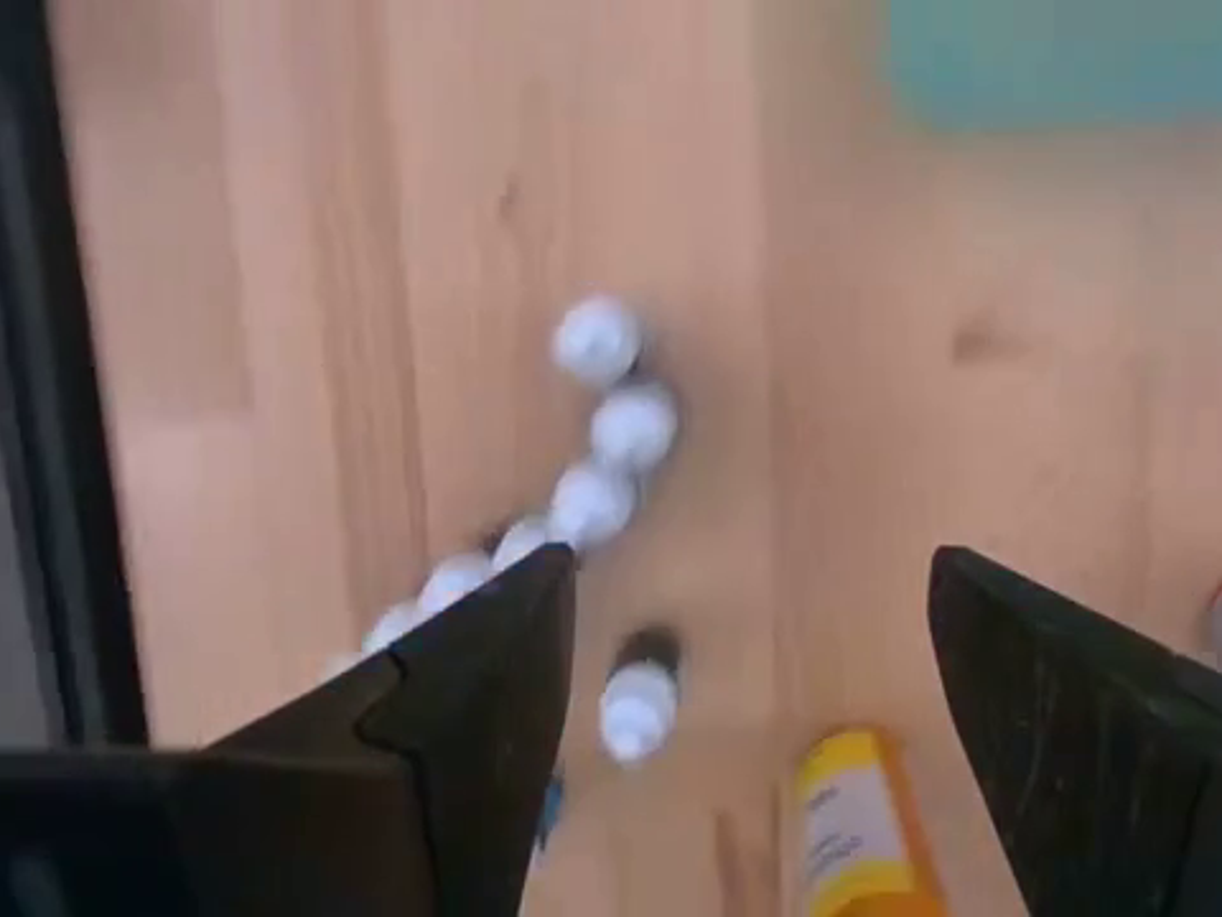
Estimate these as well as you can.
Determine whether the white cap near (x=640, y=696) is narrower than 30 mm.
Yes.
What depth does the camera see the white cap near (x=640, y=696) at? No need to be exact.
189 mm.
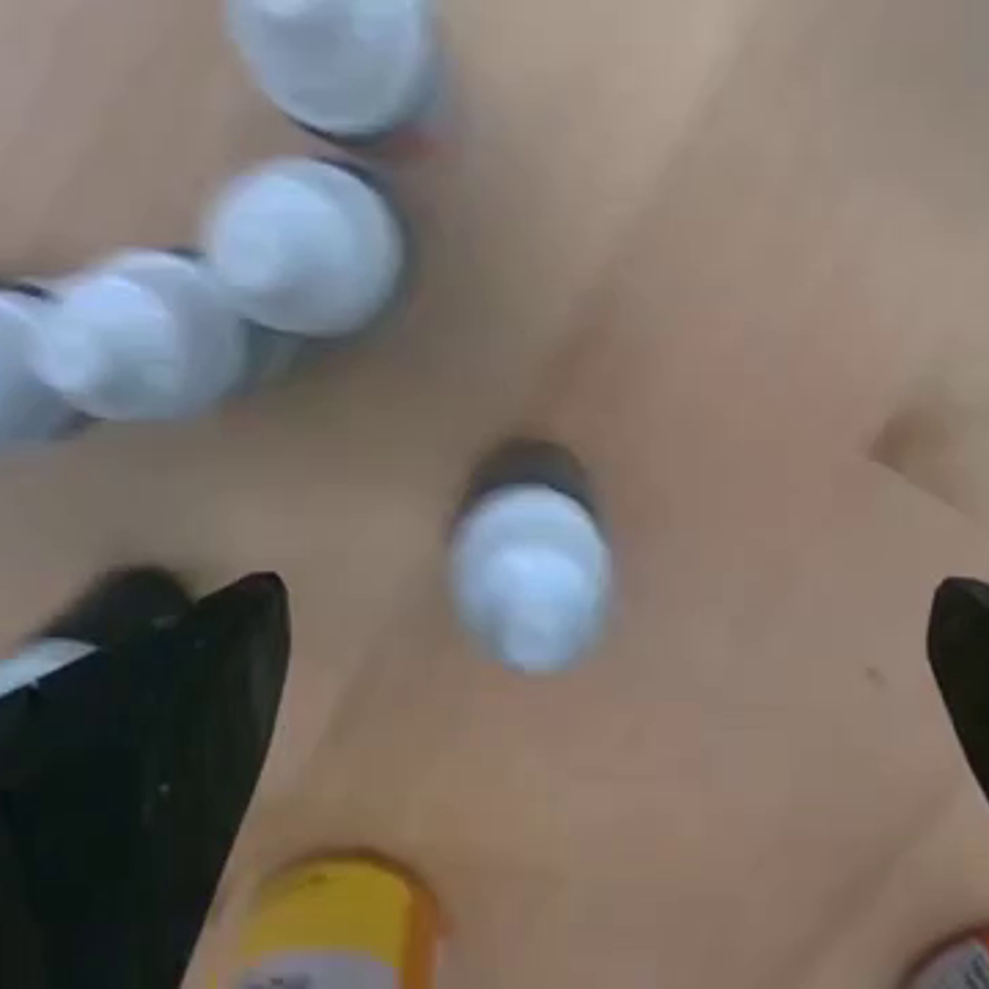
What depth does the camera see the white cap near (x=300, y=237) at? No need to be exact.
82 mm.
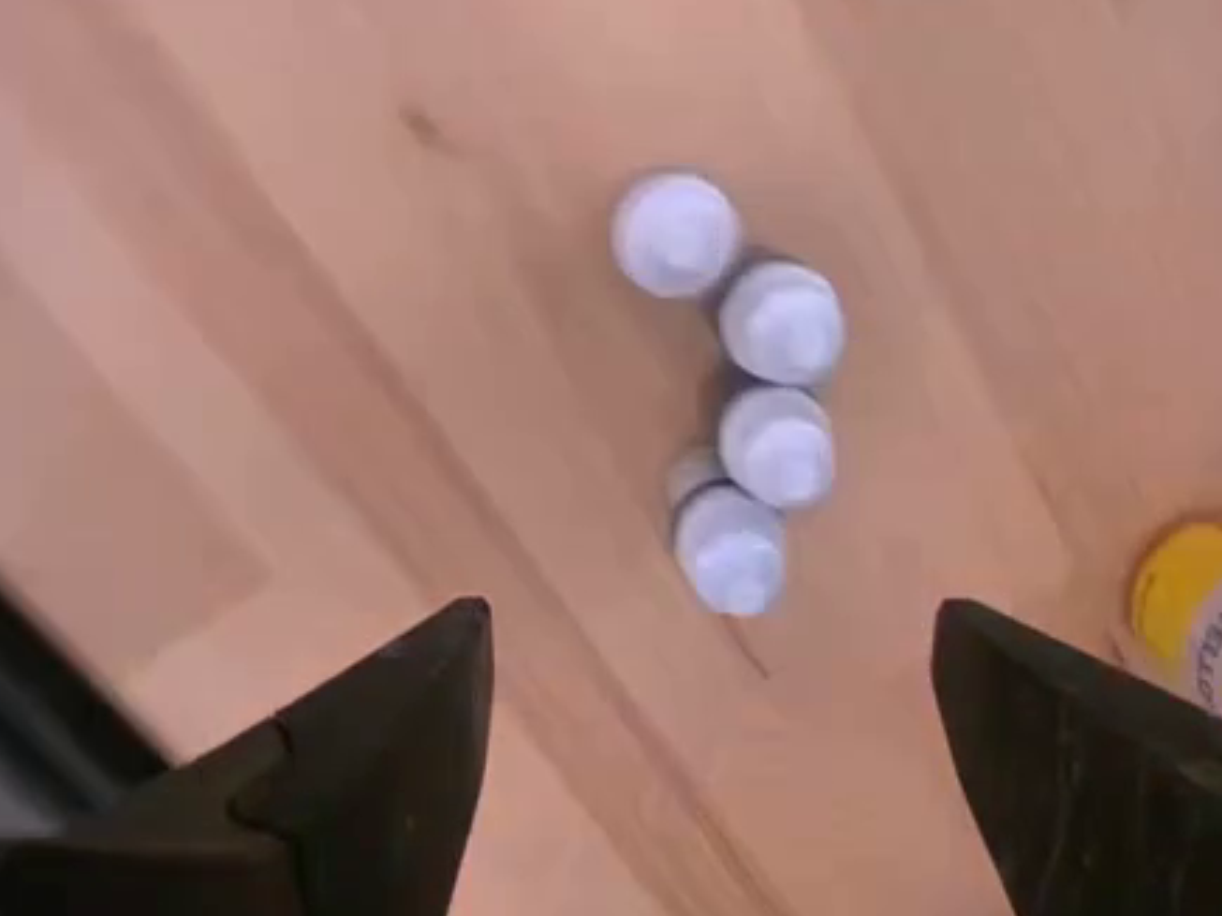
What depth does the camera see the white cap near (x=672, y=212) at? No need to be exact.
127 mm.
